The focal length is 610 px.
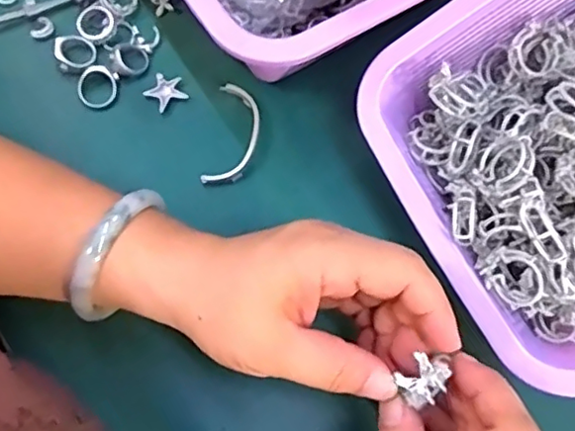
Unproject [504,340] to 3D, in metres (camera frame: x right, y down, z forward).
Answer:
(0.103, 0.059, 0.294)

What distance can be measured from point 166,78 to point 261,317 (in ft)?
0.626

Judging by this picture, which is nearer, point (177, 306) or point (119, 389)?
point (177, 306)

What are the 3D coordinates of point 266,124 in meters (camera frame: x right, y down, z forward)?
(-0.013, -0.055, 0.365)

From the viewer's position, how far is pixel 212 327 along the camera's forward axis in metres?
0.248

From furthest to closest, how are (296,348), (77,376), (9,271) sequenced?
1. (77,376)
2. (9,271)
3. (296,348)

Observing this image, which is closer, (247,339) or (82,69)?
(247,339)

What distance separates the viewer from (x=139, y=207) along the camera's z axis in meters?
0.276

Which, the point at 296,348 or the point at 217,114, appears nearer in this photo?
the point at 296,348

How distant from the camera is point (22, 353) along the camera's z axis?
30.9cm

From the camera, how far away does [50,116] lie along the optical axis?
35.9cm

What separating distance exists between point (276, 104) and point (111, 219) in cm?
14.4

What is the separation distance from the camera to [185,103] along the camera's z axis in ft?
1.212

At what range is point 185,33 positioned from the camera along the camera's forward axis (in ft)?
1.266

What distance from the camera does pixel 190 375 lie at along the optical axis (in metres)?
0.331

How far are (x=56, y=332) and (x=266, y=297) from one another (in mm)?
139

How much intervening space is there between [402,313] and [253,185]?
5.07 inches

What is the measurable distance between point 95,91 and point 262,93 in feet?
0.333

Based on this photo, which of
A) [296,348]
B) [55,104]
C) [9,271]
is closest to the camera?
[296,348]

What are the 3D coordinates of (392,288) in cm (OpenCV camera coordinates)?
(4.1, 2.9, 24.3)

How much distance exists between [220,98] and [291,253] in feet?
0.533

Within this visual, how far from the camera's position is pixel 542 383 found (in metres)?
0.286

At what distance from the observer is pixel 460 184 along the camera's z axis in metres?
0.310
